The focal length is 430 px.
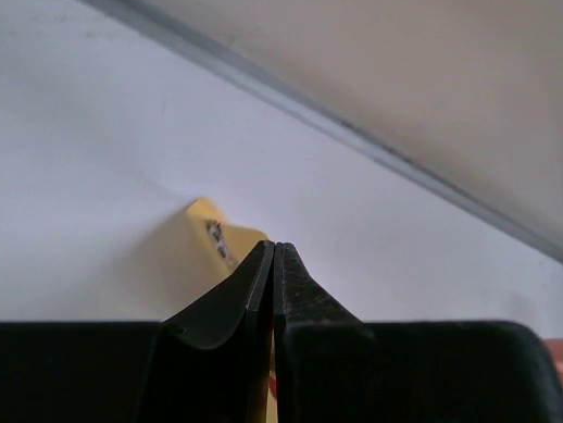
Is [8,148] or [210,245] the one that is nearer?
[8,148]

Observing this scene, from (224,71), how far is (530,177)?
0.466 metres

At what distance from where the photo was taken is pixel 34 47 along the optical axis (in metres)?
0.392

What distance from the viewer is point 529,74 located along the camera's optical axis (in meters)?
0.434

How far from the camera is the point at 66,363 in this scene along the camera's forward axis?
3.2 centimetres

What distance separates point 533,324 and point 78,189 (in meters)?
0.714

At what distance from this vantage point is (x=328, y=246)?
1.694ft

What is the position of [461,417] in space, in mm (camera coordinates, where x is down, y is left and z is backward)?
(14, -13, -30)

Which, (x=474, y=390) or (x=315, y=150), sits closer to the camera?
(x=474, y=390)

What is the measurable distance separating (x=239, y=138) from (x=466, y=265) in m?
0.402

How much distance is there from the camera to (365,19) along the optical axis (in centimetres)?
41.5

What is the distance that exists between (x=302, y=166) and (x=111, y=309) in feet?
0.873

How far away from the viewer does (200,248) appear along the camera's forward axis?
435 millimetres

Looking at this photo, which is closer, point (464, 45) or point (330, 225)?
point (464, 45)

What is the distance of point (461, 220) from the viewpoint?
65.6 centimetres

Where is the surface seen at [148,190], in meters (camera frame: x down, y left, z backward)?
(-0.020, 0.131, -0.419)

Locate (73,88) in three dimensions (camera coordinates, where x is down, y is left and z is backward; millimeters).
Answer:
(-117, 198, -403)

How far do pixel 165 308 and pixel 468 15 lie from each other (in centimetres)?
39.5

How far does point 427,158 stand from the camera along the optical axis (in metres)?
0.626

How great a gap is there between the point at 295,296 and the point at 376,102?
48.3 centimetres

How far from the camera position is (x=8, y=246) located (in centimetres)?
35.3

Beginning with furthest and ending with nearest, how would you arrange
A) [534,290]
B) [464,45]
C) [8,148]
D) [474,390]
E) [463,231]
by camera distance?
[534,290], [463,231], [464,45], [8,148], [474,390]

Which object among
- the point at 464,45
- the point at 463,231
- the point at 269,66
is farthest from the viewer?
the point at 463,231
